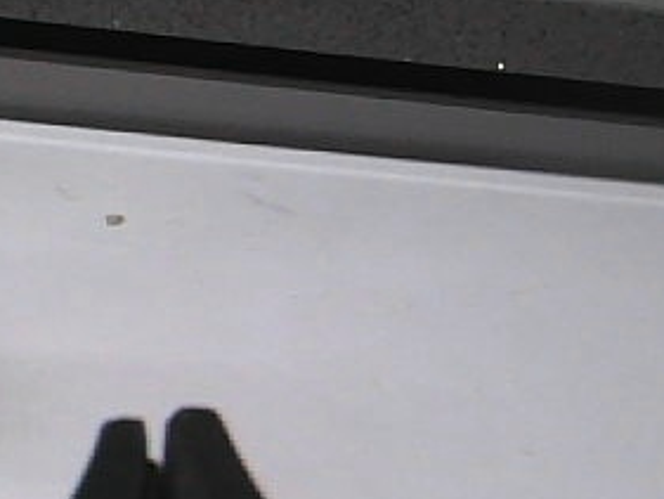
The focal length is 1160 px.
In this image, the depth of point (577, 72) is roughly 0.58 m.
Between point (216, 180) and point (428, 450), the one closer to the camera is point (428, 450).
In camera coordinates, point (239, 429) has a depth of 0.40 m.
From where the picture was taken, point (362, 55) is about 0.57 m away.
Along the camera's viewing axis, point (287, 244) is 0.51 m out.
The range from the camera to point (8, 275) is 0.45 m.
